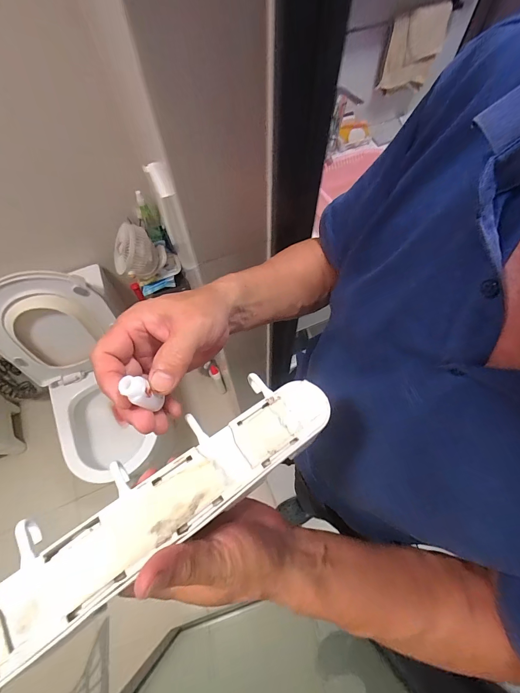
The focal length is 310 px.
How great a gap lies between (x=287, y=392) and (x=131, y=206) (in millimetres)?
953

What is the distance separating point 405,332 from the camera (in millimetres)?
253

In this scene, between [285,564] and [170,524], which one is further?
[285,564]

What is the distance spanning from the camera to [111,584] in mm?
188

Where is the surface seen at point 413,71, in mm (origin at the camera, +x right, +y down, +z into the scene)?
(470, -841, 958)

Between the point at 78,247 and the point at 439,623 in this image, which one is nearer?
the point at 439,623

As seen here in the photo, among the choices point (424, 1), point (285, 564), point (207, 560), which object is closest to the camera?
point (207, 560)

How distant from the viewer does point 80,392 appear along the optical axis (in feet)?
3.98

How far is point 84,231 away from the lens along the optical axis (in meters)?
0.98

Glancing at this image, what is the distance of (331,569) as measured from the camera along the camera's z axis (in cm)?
25.5

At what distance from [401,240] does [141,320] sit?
22.0cm

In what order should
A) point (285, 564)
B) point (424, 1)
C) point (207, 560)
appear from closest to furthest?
point (207, 560) < point (285, 564) < point (424, 1)

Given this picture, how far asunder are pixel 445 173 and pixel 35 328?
1141mm

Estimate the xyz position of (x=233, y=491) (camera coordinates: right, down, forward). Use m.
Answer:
(-0.018, 0.102, 0.218)

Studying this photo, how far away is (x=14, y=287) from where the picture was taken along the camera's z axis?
2.907 ft

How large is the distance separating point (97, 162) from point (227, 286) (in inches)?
28.03

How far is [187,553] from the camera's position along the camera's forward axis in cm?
19.3

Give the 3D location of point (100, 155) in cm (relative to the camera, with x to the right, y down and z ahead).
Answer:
(-38.4, -46.0, 76.7)

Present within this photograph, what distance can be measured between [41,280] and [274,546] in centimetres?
98.8

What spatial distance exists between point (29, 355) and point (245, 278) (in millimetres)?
1048

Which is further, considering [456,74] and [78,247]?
[78,247]

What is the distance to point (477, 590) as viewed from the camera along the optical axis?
263mm

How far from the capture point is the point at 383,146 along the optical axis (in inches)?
42.39
